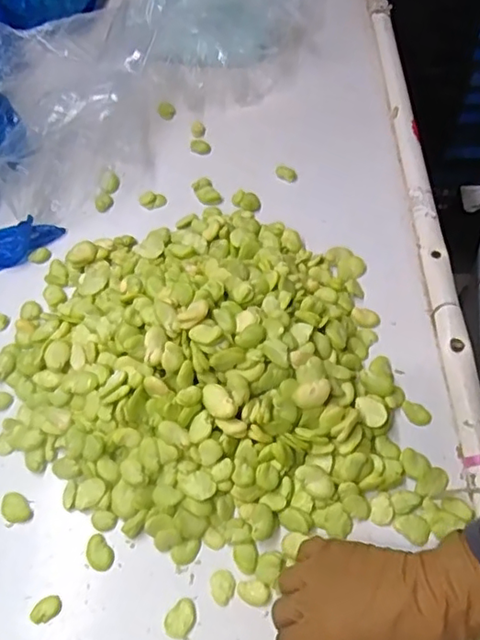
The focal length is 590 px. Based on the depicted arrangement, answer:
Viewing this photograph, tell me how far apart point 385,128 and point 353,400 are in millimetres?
372

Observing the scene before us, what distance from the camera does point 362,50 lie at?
76.7 cm

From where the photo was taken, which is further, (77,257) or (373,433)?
(77,257)

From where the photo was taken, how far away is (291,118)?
74.2 cm

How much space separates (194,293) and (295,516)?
0.201m

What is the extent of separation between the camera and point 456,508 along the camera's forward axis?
468 millimetres

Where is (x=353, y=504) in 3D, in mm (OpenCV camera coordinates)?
(90, 145, 462)

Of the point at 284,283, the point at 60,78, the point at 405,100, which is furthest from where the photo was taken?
the point at 405,100

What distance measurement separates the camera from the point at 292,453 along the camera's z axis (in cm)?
46.5

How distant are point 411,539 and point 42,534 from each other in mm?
289

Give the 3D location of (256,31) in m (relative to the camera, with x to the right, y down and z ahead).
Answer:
(0.021, -0.360, 0.733)

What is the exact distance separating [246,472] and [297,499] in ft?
0.157

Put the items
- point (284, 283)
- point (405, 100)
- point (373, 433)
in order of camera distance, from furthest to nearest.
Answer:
1. point (405, 100)
2. point (284, 283)
3. point (373, 433)

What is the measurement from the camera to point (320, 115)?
74.6 centimetres

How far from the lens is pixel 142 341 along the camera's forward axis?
48.0 centimetres

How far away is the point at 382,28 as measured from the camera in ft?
2.537

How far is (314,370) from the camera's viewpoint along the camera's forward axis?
48.2 centimetres

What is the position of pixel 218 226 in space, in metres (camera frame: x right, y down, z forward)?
(-0.022, -0.097, 0.604)

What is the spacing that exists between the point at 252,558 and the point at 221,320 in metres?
0.189

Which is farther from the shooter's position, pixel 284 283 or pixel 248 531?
pixel 284 283

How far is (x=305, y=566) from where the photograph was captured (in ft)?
1.314

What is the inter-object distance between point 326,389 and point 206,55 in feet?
1.532

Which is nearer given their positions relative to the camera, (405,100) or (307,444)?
(307,444)
